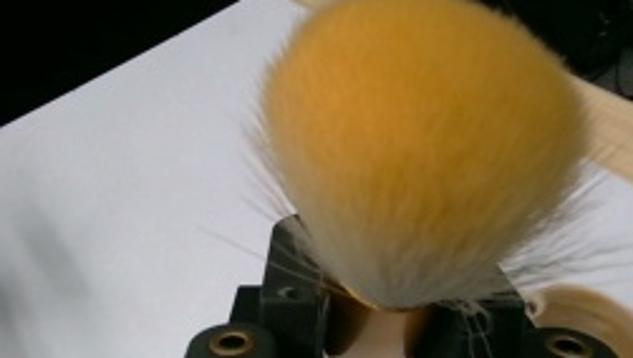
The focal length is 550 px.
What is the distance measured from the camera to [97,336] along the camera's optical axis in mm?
362

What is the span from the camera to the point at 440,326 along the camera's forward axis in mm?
80

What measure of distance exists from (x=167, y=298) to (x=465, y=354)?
329mm

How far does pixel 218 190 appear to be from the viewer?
43.5 cm

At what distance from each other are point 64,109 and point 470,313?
1.853 ft

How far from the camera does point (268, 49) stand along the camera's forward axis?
0.56m

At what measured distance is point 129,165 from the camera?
0.48 meters

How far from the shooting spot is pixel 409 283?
6.3 centimetres

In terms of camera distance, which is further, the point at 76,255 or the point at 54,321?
the point at 76,255

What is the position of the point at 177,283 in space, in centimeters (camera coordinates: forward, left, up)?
(37.9, 9.7, -7.3)

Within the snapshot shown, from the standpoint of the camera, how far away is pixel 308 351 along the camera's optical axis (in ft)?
0.24

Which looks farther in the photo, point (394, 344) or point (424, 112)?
point (394, 344)

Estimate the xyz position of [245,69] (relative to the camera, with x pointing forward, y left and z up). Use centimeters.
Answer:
(54.4, 6.9, 10.7)

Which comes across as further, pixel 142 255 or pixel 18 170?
pixel 18 170

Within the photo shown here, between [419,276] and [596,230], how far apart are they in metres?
0.34

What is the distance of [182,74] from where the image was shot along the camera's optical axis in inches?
22.00

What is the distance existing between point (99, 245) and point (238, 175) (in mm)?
120
